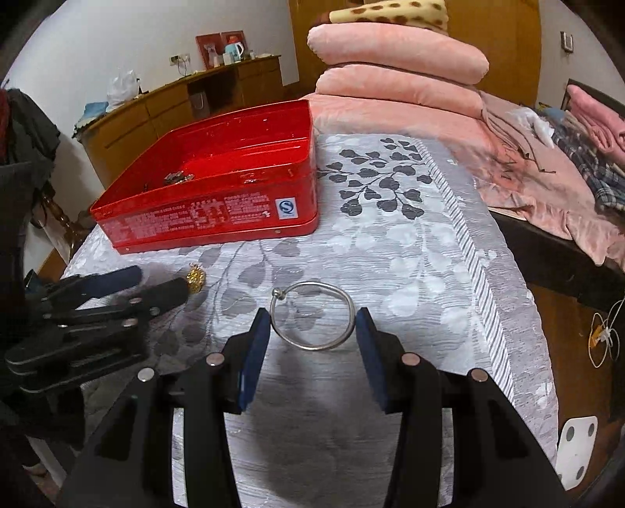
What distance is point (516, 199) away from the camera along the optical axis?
1.688ft

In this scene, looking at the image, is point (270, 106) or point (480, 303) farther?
point (270, 106)

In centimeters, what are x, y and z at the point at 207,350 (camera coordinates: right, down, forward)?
(-7.2, 6.4, 14.3)

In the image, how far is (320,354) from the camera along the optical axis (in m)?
0.137

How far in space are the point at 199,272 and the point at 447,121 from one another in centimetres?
78.2

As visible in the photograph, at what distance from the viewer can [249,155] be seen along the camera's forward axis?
33.7 centimetres

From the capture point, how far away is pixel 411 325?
0.464ft

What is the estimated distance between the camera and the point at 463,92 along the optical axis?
0.556m

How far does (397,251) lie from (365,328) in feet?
0.329

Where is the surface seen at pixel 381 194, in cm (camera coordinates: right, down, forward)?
(7.0, -6.4, 23.5)

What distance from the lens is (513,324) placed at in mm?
125

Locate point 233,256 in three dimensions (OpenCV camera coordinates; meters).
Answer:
(-0.068, 0.000, 0.198)

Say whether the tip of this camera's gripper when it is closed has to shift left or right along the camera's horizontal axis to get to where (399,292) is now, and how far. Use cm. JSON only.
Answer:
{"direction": "right", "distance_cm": 5.9}

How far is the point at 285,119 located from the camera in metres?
0.325

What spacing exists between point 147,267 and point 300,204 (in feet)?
0.551

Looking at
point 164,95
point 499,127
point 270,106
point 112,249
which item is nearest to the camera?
point 112,249

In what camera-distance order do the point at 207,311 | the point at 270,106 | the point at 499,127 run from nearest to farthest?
the point at 207,311
the point at 270,106
the point at 499,127

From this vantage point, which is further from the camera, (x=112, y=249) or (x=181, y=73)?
(x=181, y=73)

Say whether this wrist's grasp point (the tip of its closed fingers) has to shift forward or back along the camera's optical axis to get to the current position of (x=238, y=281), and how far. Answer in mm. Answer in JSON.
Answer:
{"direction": "forward", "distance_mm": 52}

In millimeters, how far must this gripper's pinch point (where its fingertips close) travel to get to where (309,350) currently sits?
22

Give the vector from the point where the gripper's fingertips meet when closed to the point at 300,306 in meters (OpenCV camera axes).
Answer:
(-0.009, -0.003, 0.031)

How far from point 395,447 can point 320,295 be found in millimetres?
112

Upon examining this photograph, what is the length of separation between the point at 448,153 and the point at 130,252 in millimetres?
447

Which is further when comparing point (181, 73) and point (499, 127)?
point (181, 73)

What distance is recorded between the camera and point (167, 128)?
4.202ft

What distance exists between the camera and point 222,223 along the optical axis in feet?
0.632

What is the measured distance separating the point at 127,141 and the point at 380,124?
4.845 ft
